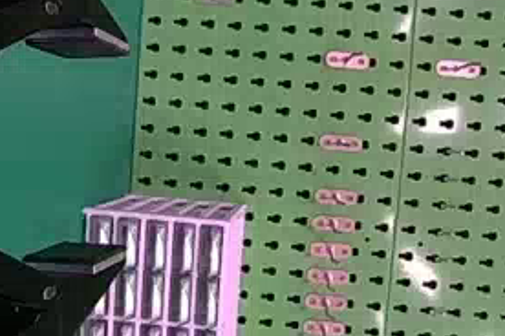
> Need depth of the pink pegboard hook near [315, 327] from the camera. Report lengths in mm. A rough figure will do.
Close to 738 mm.
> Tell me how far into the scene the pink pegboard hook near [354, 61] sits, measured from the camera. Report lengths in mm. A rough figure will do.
It's 715 mm away.
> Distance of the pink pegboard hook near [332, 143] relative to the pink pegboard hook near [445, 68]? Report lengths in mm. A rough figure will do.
They're about 247 mm apart.
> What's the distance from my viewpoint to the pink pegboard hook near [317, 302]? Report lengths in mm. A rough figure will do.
It's roughly 736 mm from the lens.
